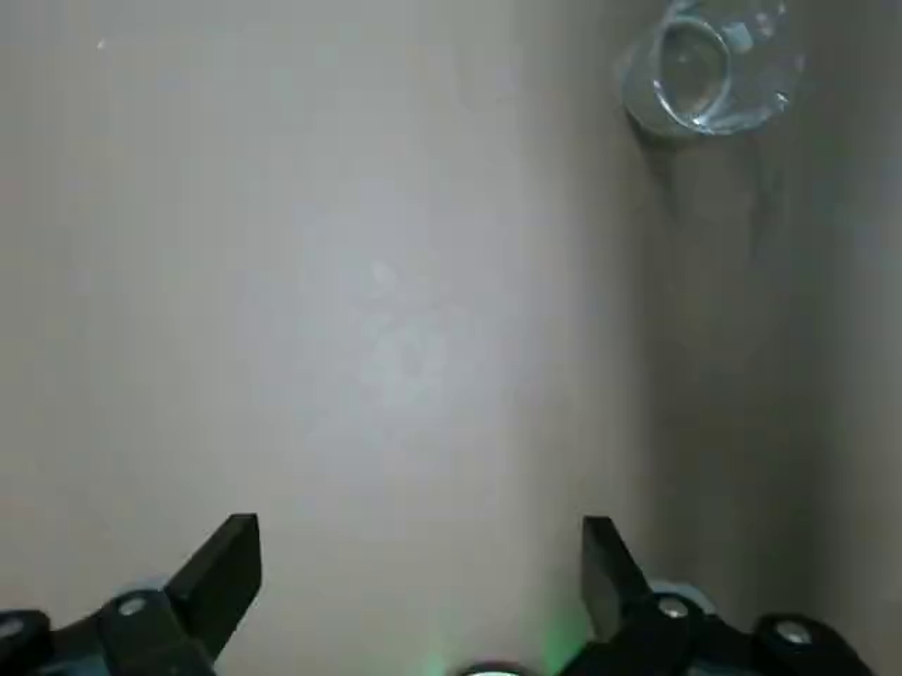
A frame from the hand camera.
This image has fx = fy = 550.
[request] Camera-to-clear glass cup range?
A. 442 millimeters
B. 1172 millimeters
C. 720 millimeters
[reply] A.
